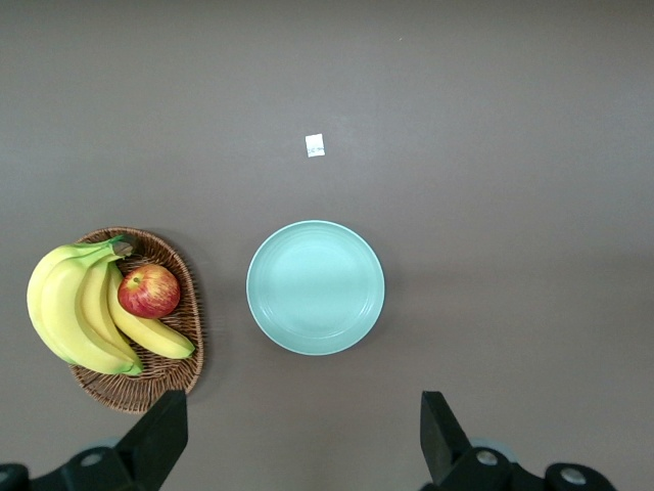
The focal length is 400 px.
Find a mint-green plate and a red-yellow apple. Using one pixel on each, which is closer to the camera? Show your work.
Mint-green plate: at (314, 273), depth ≈ 58.5 cm
Red-yellow apple: at (148, 292), depth ≈ 52.1 cm
Depths: 52.1 < 58.5
Closer to the camera: red-yellow apple
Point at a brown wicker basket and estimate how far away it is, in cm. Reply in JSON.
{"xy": [128, 394], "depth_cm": 60.1}
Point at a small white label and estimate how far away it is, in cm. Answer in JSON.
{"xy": [314, 140], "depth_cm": 56.3}
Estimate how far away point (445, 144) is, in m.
0.560
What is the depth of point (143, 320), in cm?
55.3
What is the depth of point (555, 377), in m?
0.604
